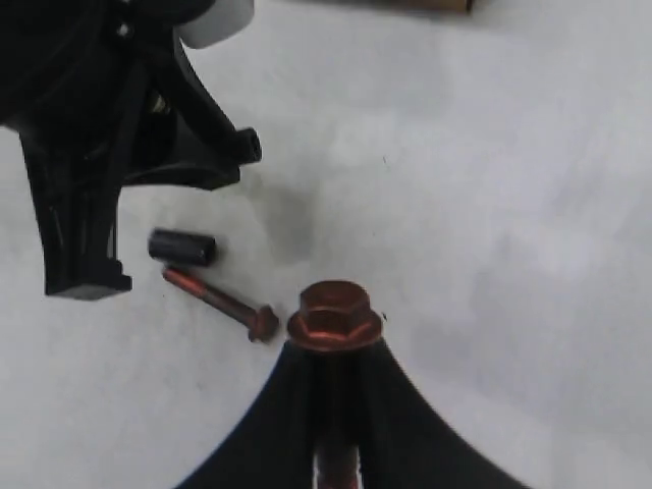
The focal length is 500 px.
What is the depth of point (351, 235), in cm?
28.7
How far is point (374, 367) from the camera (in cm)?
9.7
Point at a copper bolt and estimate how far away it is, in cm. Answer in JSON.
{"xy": [336, 320], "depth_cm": 9.8}
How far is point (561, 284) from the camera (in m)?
0.268
